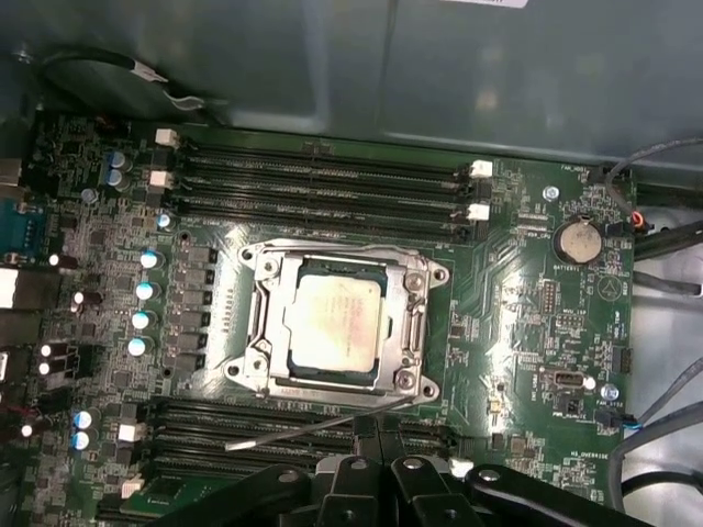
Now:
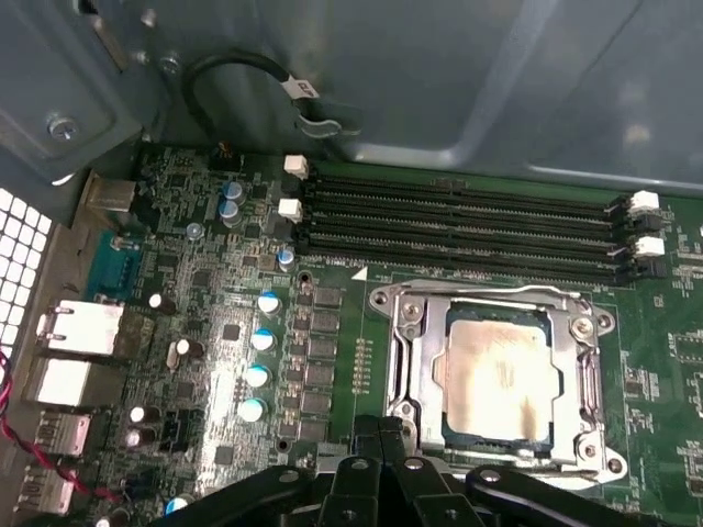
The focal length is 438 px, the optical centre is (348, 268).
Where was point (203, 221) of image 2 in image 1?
[97, 186]
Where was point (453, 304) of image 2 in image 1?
[305, 260]
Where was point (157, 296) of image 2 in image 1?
[55, 257]
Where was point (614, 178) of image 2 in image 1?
[467, 143]
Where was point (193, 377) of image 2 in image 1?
[95, 319]
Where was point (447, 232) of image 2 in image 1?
[308, 196]
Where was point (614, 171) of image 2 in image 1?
[464, 138]
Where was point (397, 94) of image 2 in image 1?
[239, 77]
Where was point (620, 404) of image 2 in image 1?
[443, 344]
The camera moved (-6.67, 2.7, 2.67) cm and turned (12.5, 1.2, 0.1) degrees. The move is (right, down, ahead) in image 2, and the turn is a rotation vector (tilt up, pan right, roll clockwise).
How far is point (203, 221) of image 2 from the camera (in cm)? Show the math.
In image 1: (97, 186)
Lens distortion: small
With the camera's turn undone = (97, 186) rotated by (-12.5, -1.2, -0.1) degrees = (89, 283)
Disparity in x = 89 - 203 = -114 px
Pixels from centre = 89 - 348 = -259 px
Depth = (focal length × move right - pixels from centre × move ahead) / disparity = (438 × (-6.67) - (-259) × 2.67) / (-114) = (-2921.46 - (-691.53)) / (-114) = -2229.93 / (-114) = 19.6 cm
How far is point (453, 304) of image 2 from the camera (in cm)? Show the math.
In image 1: (305, 260)
Lens distortion: small
With the camera's turn undone = (305, 260) rotated by (-12.5, -1.2, -0.1) degrees = (295, 357)
Disparity in x = 295 - 453 = -158 px
Pixels from centre = 295 - 348 = -53 px
Depth = (focal length × move right - pixels from centre × move ahead) / disparity = (438 × (-6.67) - (-53) × 2.67) / (-158) = (-2921.46 - (-141.51)) / (-158) = -2779.95 / (-158) = 17.6 cm
